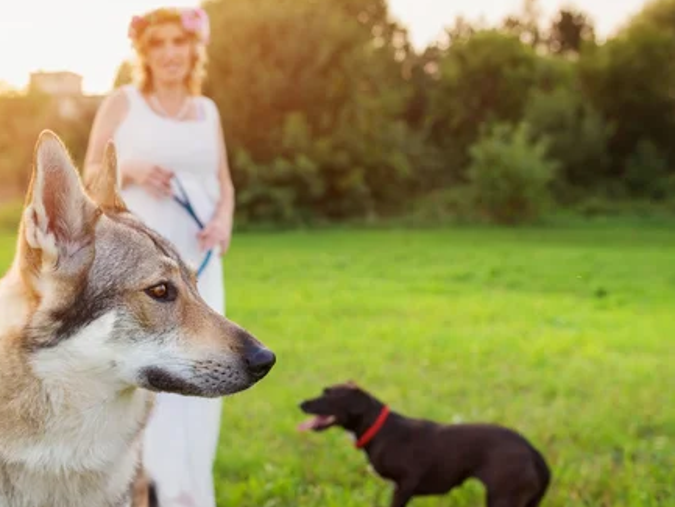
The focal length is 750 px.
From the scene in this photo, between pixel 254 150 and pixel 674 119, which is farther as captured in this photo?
pixel 674 119

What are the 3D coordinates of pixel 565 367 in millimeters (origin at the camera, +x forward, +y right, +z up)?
(7183, 2135, -1070)

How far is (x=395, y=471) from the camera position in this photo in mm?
3830

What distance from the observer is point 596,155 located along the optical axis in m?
29.9

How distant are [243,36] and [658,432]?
69.1ft

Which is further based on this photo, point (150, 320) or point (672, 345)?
point (672, 345)

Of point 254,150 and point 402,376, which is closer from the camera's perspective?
point 402,376

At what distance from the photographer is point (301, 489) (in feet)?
14.2

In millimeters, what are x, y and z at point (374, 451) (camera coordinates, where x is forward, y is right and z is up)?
(3958, 195, -1040)

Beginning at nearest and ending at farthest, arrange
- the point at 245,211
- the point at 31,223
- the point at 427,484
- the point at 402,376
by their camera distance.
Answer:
the point at 31,223 < the point at 427,484 < the point at 402,376 < the point at 245,211

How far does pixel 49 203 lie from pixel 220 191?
204 cm

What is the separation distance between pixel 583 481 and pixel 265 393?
2.73m

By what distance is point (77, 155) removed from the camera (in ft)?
79.4

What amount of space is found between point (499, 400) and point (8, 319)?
15.1 ft

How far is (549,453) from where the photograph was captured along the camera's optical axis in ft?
16.3

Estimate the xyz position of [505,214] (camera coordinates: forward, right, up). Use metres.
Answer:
(24.68, 5.43, 1.26)

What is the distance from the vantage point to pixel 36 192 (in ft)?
7.19

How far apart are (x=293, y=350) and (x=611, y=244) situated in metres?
13.2

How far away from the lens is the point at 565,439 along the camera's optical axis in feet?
17.3

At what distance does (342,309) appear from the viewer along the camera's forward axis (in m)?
10.1

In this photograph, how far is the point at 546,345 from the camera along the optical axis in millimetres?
7993

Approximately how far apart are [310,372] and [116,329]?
15.3 ft

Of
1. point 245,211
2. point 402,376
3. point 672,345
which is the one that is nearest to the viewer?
point 402,376
